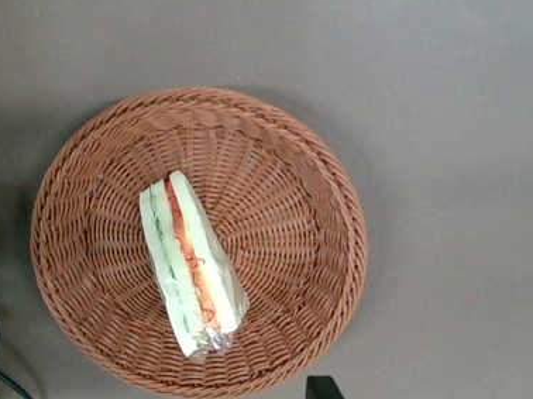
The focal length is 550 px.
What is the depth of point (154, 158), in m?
0.489
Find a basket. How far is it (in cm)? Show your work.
Position in the image: (309, 210)
Opposite edges: (30, 243), (367, 243)
Size in pixels = 367 − 30 = 337 px
Actual size ≈ 29.1 cm
Depth = focal length × actual size / size in pixels = 550 × 29.1 / 337 = 47.5 cm
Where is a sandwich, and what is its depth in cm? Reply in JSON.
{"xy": [189, 264], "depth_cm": 43.9}
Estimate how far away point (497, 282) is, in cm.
52.8
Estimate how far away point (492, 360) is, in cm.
55.5
